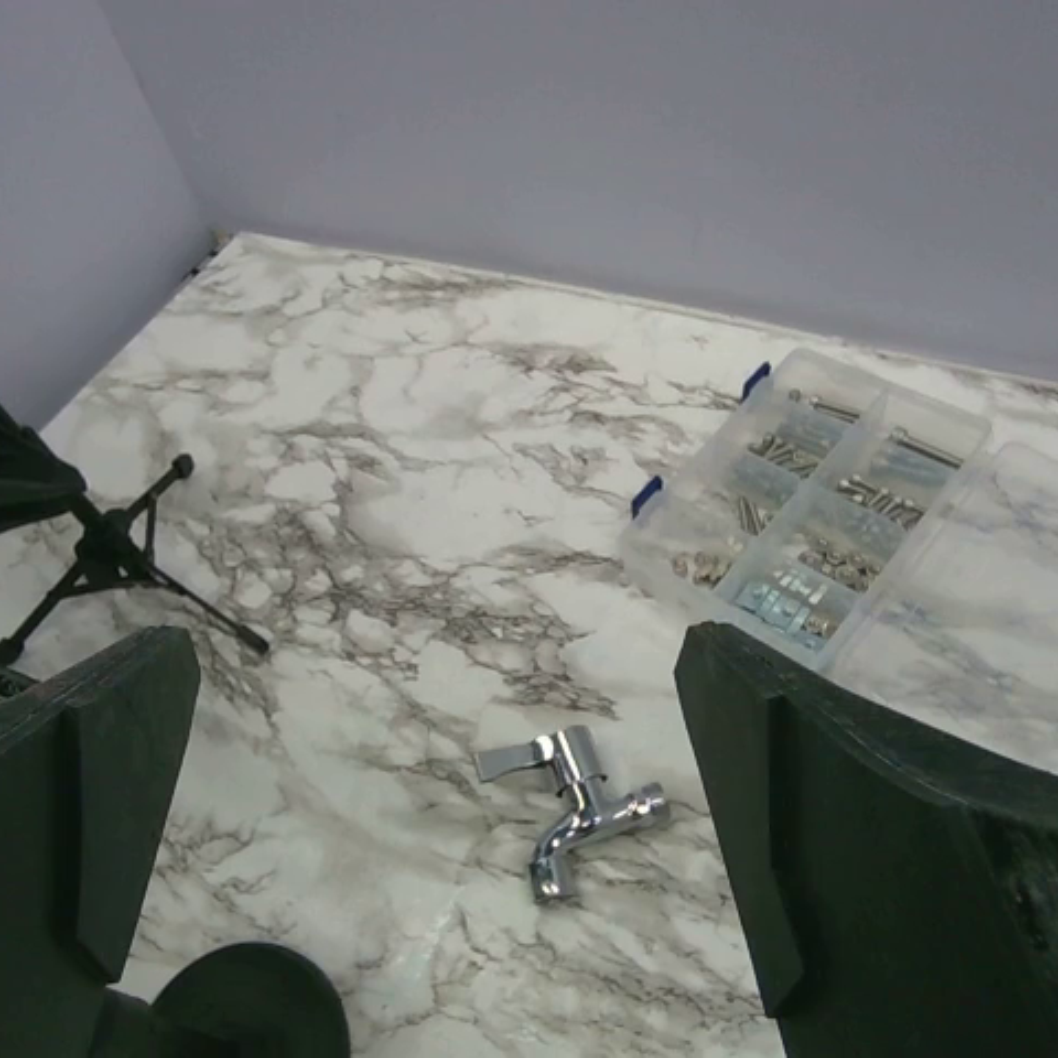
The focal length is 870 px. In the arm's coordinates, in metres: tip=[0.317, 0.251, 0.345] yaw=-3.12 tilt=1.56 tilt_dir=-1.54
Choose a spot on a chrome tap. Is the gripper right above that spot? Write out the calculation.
Chrome tap: at (594, 816)
Spot straight below the gripper: (593, 1019)
Offset right in the picture ≈ 0.010 m
Offset up in the picture ≈ 0.088 m
Picture right, in the arm's axes = (cos(yaw), sin(yaw)) = (cos(-3.12), sin(-3.12)) = (-1.000, -0.022)
Picture up, in the arm's axes = (-sin(yaw), cos(yaw)) = (0.022, -1.000)
Move = offset right · picture right + offset up · picture up = 0.010 · (-1.000, -0.022) + 0.088 · (0.022, -1.000) = (-0.008, -0.088) m
Goal = tip + move = (0.317, 0.251) + (-0.008, -0.088) = (0.309, 0.163) m
Distance to move = √((-0.008)² + (-0.088)²) = 0.088 m
Lined up (within 0.02 m)? 0.088 ≥ 0.02, so no
